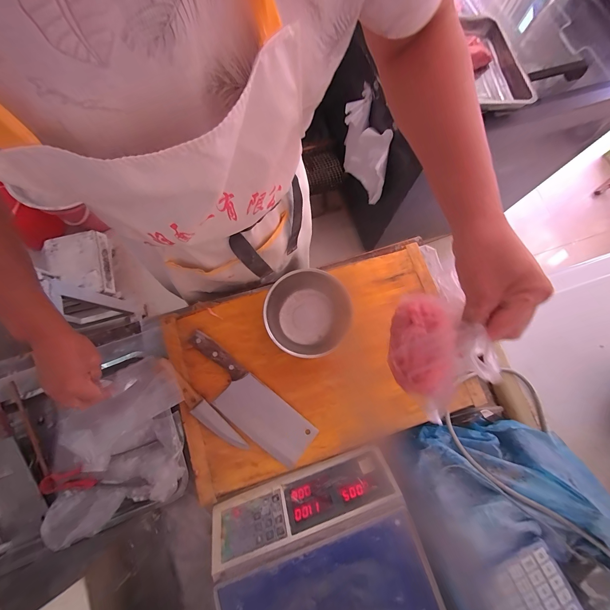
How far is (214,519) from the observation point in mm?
505

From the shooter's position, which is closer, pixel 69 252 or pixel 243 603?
pixel 243 603

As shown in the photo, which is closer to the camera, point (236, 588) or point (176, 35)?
point (176, 35)

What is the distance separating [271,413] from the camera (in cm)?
53.5

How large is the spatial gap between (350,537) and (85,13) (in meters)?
0.619

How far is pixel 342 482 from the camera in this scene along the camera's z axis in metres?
0.505

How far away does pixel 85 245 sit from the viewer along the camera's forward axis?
4.663ft

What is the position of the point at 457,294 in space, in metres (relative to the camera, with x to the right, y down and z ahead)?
(0.189, -0.013, 0.342)

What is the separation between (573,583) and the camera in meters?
0.384

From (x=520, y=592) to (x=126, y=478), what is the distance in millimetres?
670

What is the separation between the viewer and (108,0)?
5.16 inches

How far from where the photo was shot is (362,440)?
541 mm

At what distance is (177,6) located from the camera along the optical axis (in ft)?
0.477

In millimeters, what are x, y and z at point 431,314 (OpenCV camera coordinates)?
(176, 13, 385)

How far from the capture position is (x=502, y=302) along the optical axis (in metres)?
0.281

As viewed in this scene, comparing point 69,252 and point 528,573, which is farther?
point 69,252

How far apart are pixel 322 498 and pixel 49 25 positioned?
24.35 inches

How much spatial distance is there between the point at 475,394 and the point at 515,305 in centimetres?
36.4

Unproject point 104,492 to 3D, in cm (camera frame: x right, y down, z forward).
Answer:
(-37.3, 34.9, 51.6)

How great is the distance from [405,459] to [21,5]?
649 millimetres

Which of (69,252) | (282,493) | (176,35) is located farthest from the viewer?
(69,252)

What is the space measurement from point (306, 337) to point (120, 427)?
0.350 metres

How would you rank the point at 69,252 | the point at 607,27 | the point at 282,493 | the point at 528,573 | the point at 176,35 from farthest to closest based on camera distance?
1. the point at 69,252
2. the point at 607,27
3. the point at 282,493
4. the point at 528,573
5. the point at 176,35
